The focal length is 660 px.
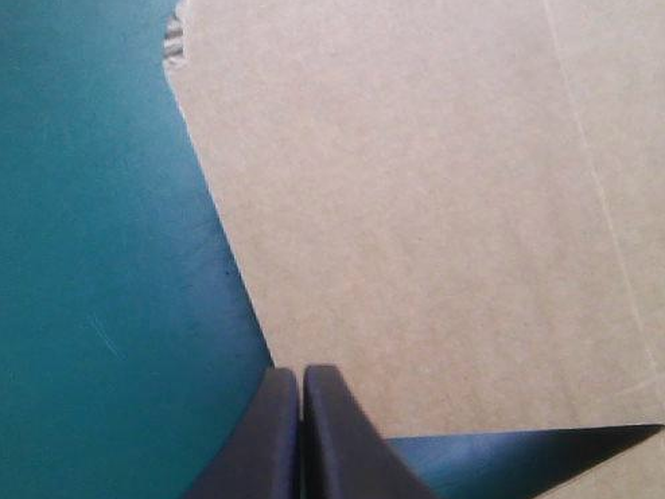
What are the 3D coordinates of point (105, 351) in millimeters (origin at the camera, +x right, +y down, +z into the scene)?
(-77, 35, 224)

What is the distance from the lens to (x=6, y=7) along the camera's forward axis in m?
0.243

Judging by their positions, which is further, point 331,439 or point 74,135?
point 74,135

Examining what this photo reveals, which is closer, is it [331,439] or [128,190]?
[331,439]

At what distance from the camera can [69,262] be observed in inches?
8.99

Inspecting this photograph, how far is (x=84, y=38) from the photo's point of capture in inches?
9.57

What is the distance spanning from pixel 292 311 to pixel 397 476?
0.144 m

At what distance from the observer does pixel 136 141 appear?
9.35 inches

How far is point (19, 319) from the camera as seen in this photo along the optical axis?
22.4 centimetres

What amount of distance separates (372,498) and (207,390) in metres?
0.156

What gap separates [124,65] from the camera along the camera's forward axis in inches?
9.54

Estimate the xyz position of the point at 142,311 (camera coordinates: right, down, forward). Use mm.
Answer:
(-66, 21, 227)

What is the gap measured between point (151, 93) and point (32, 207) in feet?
0.194

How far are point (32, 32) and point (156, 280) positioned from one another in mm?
105

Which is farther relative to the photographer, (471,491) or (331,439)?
(471,491)

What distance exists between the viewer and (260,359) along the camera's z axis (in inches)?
8.95

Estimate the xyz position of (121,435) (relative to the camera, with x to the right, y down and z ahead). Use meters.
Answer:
(-0.070, 0.062, 0.220)

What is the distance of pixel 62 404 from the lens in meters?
0.220

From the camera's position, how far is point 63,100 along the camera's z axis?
0.238 metres

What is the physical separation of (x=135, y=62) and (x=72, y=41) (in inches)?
0.98

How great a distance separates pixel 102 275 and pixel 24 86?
76 millimetres
